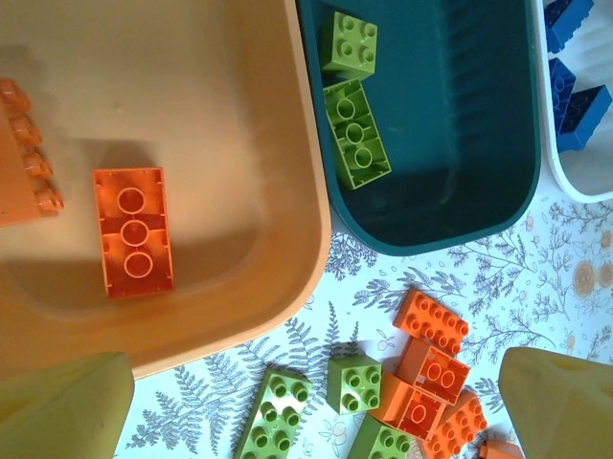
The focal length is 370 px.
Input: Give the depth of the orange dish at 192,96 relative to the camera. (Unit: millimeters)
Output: Its depth is about 212 mm.
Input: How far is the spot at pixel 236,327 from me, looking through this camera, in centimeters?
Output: Estimated at 17.1 cm.
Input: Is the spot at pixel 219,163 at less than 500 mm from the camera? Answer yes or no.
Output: yes
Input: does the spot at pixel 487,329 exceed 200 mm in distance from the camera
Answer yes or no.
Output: yes
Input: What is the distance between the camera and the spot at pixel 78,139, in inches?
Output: 7.5 in, roughly.
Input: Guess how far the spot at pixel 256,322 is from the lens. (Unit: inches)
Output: I'd say 6.7 in.
